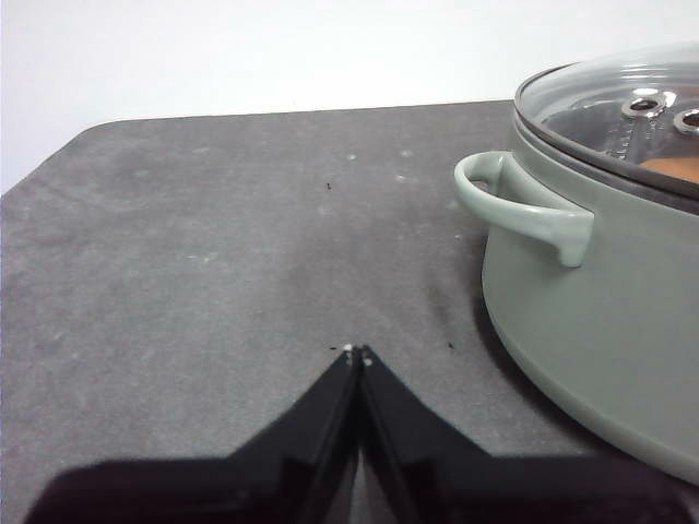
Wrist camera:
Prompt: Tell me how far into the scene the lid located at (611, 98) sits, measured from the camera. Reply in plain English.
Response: The camera depth at the lid located at (611, 98) is 309 millimetres.

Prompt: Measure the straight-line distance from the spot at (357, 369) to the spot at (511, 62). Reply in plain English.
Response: The spot at (357, 369) and the spot at (511, 62) are 722 millimetres apart.

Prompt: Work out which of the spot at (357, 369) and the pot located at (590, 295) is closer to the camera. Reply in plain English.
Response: Between the spot at (357, 369) and the pot located at (590, 295), the one that comes first in depth is the spot at (357, 369).

